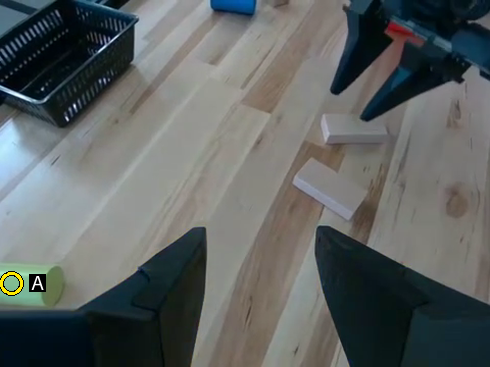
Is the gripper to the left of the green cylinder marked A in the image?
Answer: no
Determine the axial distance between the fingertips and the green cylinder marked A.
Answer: Approx. 10.1cm.
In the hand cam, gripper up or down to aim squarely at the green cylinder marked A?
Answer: Down, in the image.
